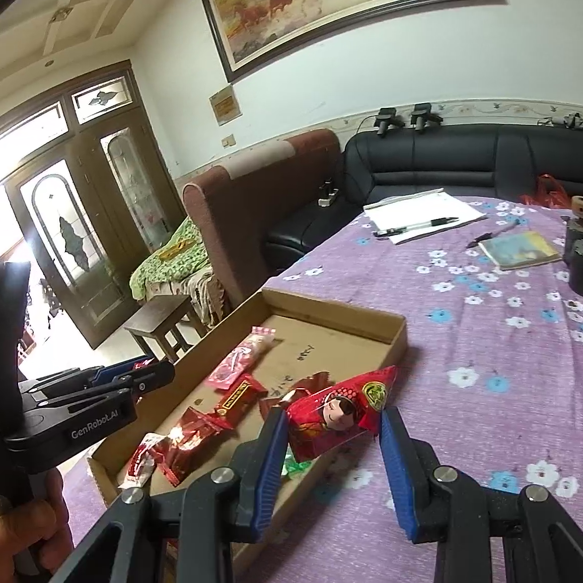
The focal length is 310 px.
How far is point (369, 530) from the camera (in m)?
0.178
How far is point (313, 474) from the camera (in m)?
0.198
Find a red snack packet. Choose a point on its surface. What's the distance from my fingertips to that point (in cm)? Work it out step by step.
Where the fingertips would meet: pixel (336, 419), depth: about 12.9 cm
Red snack packet: pixel (325, 419), depth: about 11.6 cm
Forward = object depth - fingertip depth = 11.6 - 12.9 = -1.3 cm
Right of the fingertips: about -0.4 cm
Down from the fingertips: about -0.4 cm
Total distance = sqrt(forward^2 + right^2 + down^2) = sqrt((-1.3)^2 + (-0.4)^2 + (-0.4)^2) = 1.4 cm
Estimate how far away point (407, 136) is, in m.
1.247
